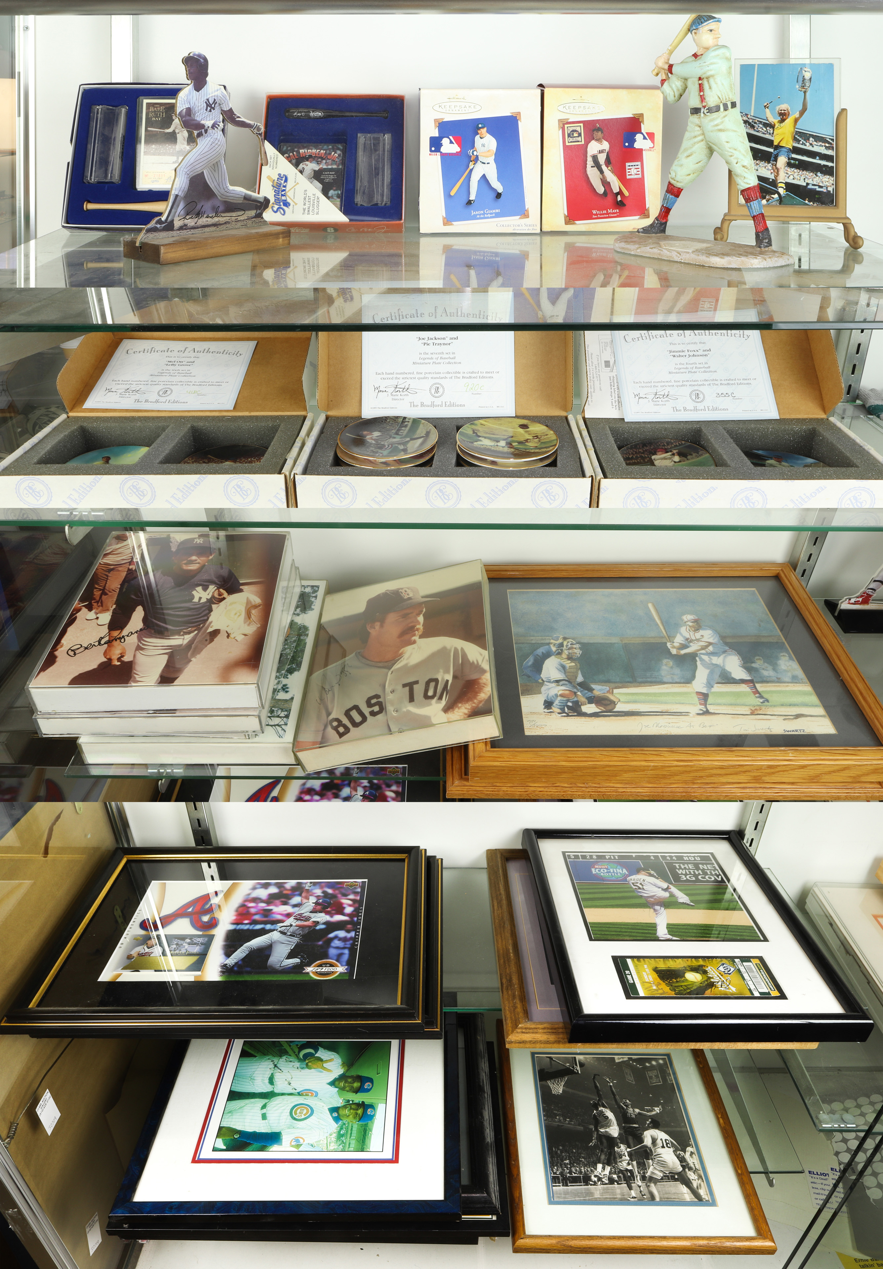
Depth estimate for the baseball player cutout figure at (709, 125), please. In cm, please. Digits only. 102.2
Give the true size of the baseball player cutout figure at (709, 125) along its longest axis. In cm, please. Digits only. 24.0
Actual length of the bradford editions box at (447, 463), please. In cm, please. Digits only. 29.6
